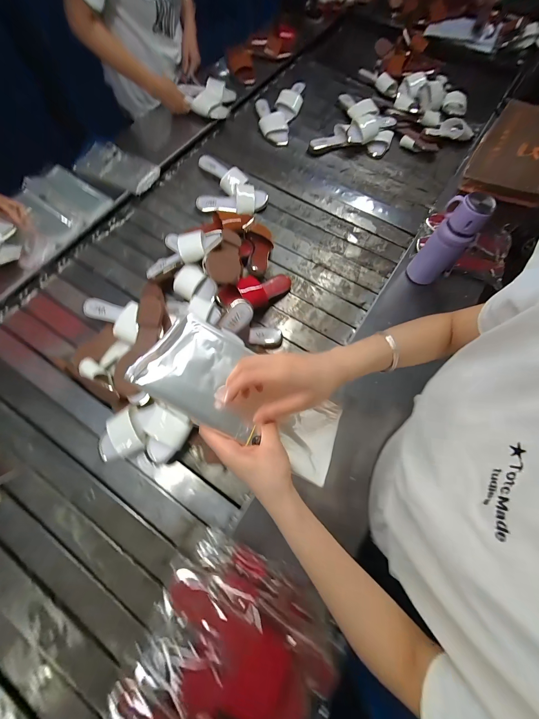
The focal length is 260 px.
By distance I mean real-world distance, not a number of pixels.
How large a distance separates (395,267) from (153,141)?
3.601 feet

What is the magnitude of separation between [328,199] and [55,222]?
2.768ft

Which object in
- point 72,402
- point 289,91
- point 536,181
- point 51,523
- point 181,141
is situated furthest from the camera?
point 181,141

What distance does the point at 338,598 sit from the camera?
27.6 cm

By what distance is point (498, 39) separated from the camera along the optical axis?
100.4cm

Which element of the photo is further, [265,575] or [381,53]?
[381,53]

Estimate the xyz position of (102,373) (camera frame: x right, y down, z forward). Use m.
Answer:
(-0.376, 0.031, 0.597)

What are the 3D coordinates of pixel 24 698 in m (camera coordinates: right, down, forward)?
(-0.437, 0.605, 0.472)

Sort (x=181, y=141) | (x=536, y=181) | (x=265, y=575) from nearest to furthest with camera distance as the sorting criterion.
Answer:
(x=265, y=575) → (x=536, y=181) → (x=181, y=141)

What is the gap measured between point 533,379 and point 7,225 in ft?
3.747

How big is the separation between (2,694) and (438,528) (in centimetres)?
80.8

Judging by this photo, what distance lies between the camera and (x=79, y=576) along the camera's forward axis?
539 millimetres

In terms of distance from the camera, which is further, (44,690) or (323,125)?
(323,125)

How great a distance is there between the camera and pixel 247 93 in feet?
3.372

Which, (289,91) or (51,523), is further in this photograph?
(289,91)

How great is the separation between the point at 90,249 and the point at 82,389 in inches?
17.52

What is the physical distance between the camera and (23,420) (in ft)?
2.097

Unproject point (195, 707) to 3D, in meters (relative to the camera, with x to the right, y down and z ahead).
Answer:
(-0.096, 0.455, 0.346)

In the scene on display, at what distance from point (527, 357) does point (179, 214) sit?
954 mm

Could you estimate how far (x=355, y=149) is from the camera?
92.6 cm

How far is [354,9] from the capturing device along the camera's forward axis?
1.087 metres

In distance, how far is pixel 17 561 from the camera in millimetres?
538

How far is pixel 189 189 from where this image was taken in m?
0.905
